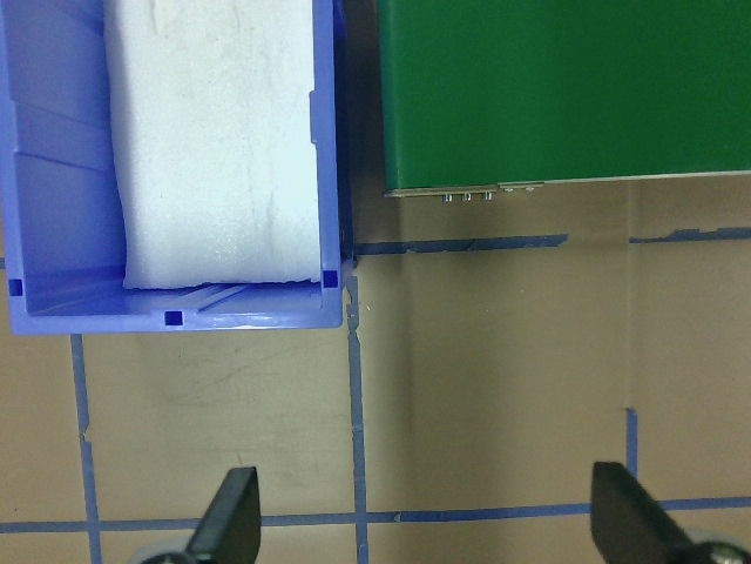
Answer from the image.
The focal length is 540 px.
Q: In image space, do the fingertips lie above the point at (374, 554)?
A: Yes.
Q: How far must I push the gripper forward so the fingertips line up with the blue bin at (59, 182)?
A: 8.3 in in the pointing direction.
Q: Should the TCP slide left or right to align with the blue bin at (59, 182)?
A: Left, as far as I can tell.
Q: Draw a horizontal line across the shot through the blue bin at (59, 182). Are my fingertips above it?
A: No.
